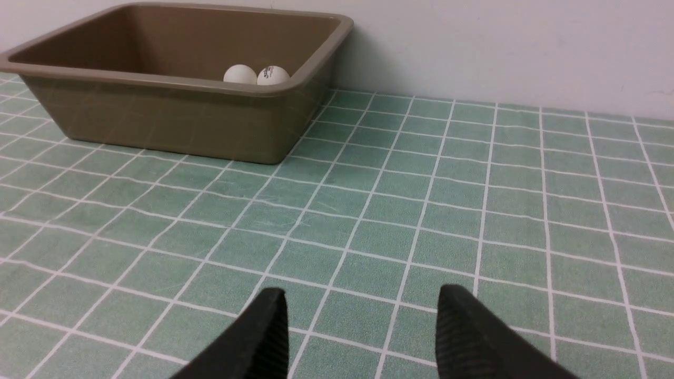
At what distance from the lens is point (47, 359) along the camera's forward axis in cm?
28.9

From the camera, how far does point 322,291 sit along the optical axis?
0.33 m

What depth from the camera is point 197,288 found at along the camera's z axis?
1.101 feet

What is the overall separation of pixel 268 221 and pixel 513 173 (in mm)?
232

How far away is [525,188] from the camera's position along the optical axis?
43.0cm

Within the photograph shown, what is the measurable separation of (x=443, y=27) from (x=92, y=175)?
0.40m

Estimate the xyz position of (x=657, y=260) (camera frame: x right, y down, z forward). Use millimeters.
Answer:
(229, 46, 354)

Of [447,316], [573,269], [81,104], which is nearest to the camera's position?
[447,316]

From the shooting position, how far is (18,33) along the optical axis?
70.9 centimetres

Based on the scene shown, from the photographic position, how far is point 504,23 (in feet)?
1.73

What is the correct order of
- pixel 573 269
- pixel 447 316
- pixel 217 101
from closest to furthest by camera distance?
pixel 447 316 < pixel 573 269 < pixel 217 101

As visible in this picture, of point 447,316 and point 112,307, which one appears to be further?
point 112,307

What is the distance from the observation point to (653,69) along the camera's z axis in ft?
1.69

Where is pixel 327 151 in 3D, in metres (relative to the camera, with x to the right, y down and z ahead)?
(-0.020, -0.047, 0.487)

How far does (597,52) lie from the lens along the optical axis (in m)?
0.52

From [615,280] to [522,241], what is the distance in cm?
6.8

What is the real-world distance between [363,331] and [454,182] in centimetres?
19.0

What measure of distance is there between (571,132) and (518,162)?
0.318ft

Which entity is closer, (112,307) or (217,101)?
(112,307)

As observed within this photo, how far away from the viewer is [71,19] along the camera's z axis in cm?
66.9

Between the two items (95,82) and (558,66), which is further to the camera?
(558,66)

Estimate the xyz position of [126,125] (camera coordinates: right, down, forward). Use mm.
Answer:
(-217, -72, 471)

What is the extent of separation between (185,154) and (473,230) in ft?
0.96
